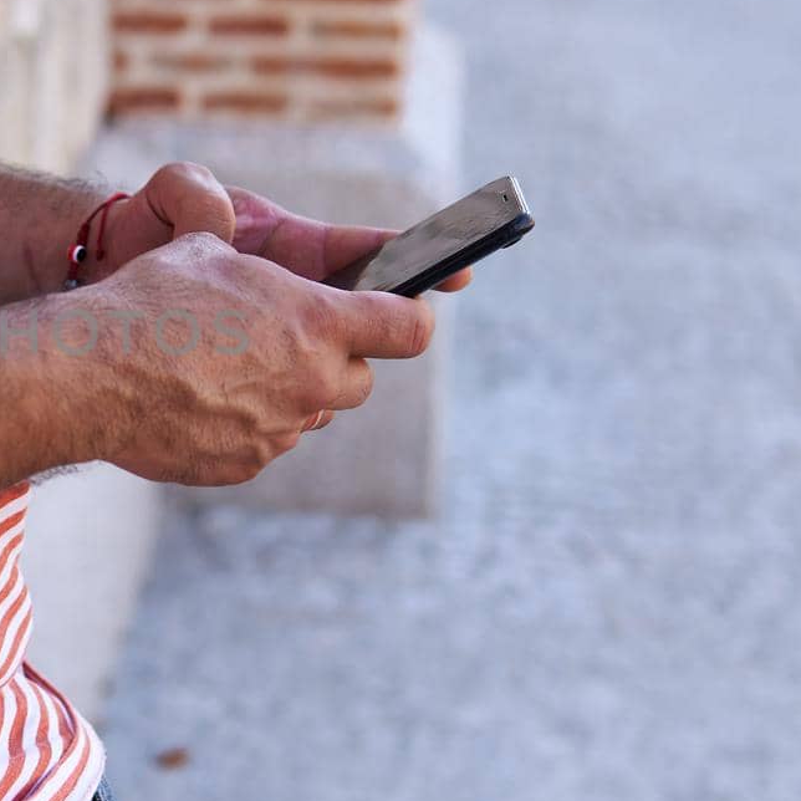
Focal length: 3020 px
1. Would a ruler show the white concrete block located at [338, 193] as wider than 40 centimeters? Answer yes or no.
yes
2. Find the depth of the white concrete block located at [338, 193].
403.9 centimeters, roughly.
